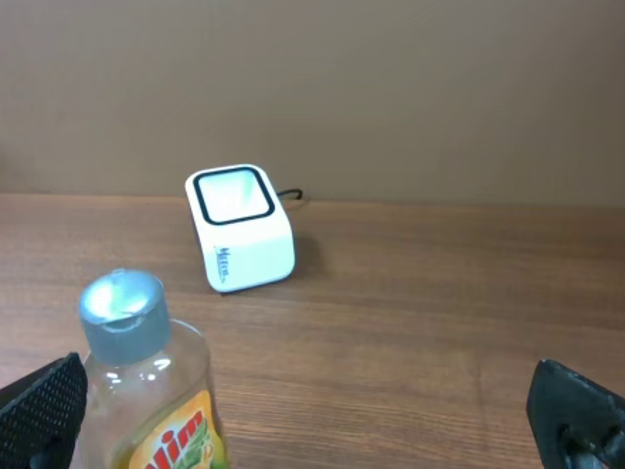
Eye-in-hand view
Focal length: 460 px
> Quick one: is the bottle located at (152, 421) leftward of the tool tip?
Yes.
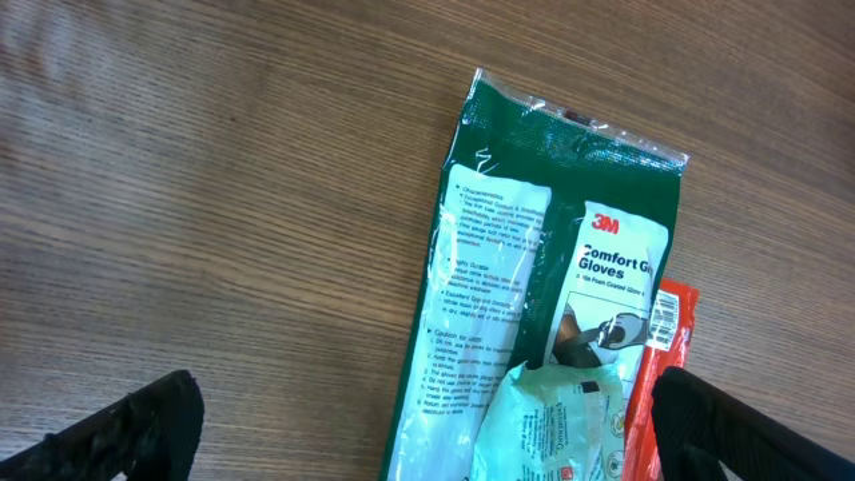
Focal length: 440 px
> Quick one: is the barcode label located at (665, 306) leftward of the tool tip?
No.
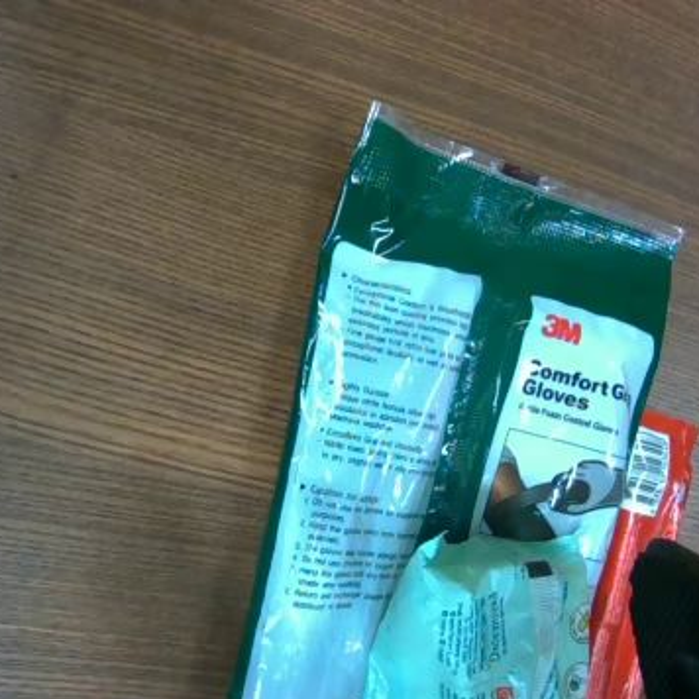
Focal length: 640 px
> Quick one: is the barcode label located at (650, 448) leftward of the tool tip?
No.
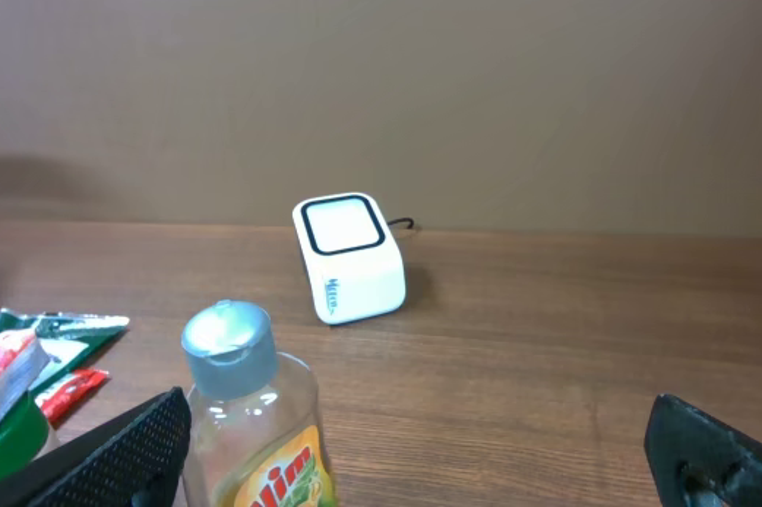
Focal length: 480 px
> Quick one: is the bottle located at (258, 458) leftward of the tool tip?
Yes.
